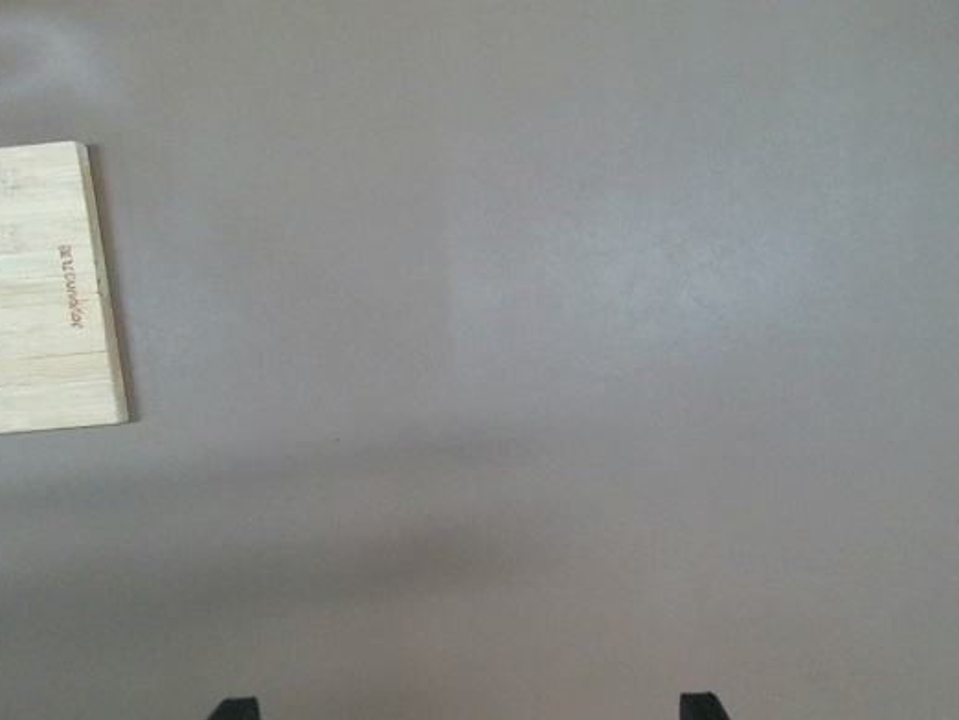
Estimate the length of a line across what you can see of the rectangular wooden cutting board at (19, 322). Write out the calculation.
True size ≈ 23.7 cm
Opposite edges: (5, 149), (28, 431)
Size in the image = √((28 − 5)² + (431 − 149)²) = 283 px
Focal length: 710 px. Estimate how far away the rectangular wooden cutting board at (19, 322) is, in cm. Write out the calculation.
Distance from the camera = focal length × true size ÷ size in the image = 710 × 23.7 ÷ 283 = 59.5 cm
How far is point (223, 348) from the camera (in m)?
0.619
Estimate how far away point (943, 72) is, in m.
0.559
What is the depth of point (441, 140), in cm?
58.6
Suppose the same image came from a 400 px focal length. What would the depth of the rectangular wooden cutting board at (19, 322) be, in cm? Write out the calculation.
Distance from the camera = focal length × true size ÷ size in the image = 400 × 23.7 ÷ 283 = 33.5 cm
